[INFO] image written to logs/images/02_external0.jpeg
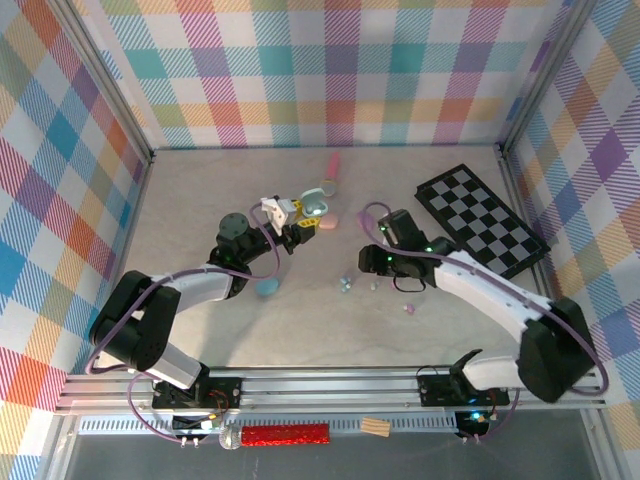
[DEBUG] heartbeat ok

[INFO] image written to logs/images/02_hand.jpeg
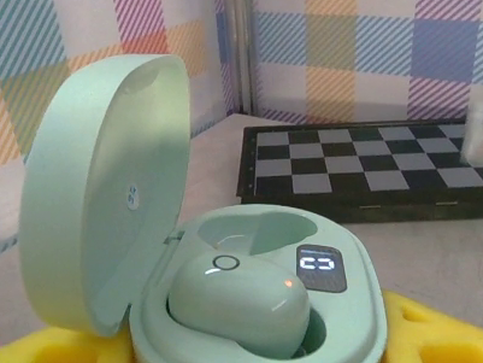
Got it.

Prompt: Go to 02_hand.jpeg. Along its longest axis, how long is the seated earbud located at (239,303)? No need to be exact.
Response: 21 millimetres.

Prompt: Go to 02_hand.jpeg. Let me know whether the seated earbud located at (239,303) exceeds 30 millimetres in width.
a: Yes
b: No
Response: b

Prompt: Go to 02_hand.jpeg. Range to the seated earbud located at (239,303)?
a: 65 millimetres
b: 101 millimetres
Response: a

